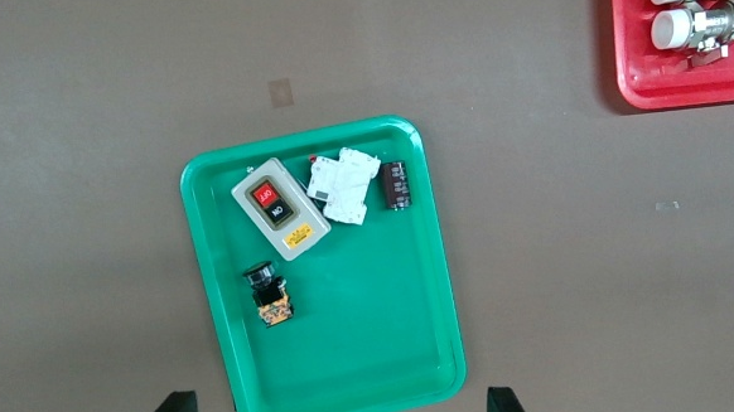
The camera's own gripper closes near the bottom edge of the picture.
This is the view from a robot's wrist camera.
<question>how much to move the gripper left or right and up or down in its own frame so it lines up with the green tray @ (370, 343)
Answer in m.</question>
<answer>right: 0.002 meters, down: 0.126 meters</answer>
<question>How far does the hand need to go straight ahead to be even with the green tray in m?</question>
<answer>0.399 meters</answer>
